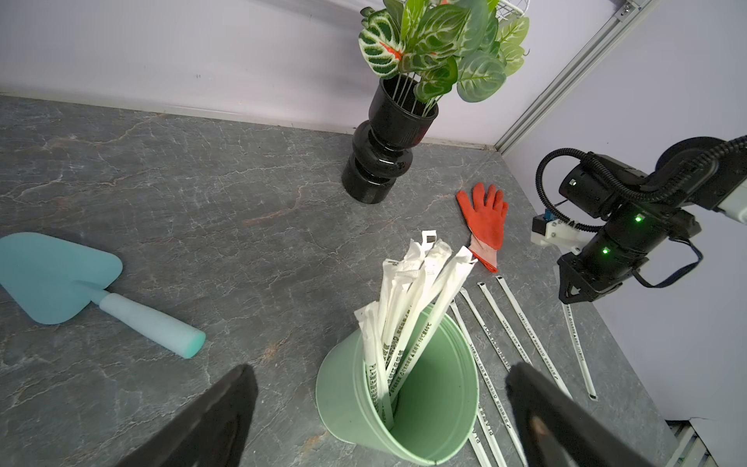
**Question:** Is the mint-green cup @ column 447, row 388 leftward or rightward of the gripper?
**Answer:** Right.

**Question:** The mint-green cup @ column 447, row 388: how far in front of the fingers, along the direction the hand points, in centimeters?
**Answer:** 8.9 cm.

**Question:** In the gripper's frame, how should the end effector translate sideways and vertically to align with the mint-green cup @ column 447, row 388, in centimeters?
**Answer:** Right: 6.4 cm and down: 13.8 cm.

